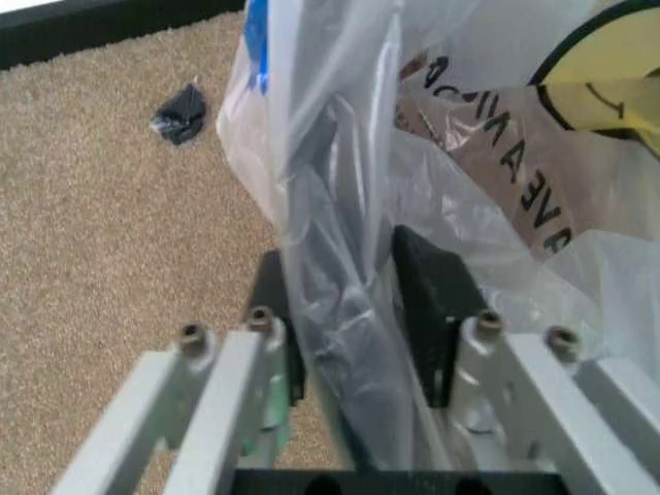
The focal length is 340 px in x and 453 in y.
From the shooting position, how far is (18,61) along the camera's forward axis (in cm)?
35.7

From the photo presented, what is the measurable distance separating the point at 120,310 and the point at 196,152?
15.4 cm

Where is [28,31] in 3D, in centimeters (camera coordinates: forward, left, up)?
(33.9, 30.6, 16.7)

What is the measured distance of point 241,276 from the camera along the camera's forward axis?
1.243ft

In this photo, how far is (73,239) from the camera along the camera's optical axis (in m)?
0.352

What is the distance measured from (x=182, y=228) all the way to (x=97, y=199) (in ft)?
0.299

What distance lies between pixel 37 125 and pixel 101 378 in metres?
0.217

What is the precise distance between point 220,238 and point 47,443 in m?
0.219

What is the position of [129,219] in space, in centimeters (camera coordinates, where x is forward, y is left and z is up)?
(36.5, 21.8, 2.5)

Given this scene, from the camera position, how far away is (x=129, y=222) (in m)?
0.365

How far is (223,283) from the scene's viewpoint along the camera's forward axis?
14.75 inches

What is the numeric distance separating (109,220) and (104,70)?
13.2cm

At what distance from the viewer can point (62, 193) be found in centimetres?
35.5

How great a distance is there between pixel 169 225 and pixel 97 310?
97mm

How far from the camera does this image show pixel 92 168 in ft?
1.196

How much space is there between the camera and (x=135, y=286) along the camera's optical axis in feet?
1.171

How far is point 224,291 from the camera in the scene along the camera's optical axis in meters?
0.373

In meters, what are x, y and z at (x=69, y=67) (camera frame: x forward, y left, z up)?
(0.371, 0.290, 0.153)
